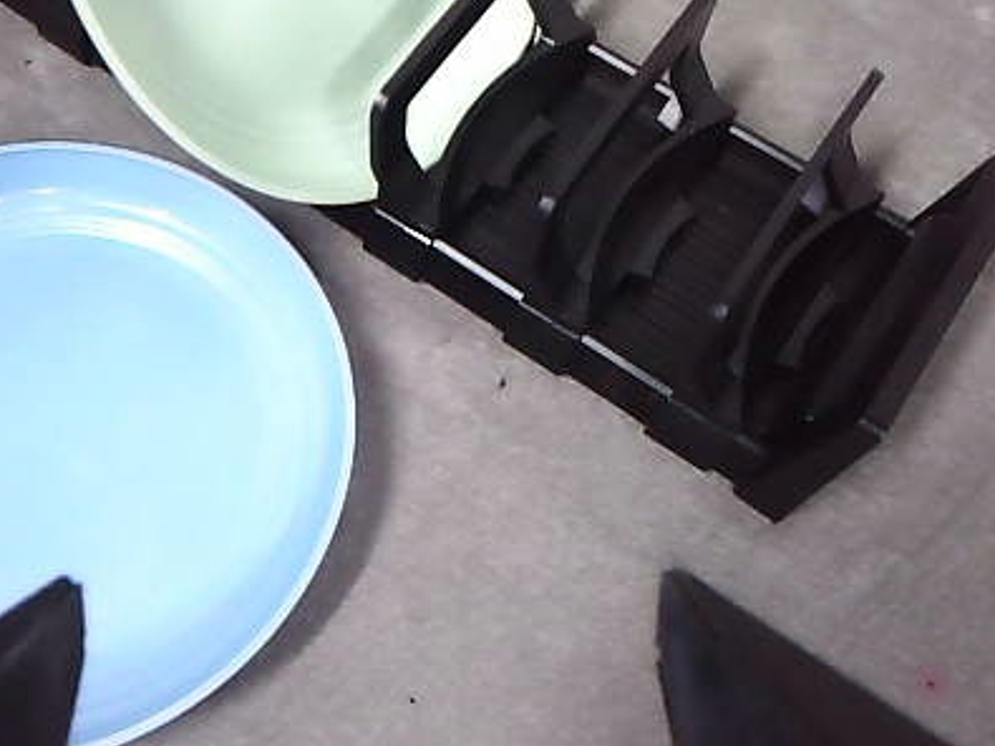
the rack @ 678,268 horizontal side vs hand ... Right
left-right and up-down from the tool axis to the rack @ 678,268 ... 10.7 cm right, 4.8 cm down
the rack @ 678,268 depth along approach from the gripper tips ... 27.2 cm
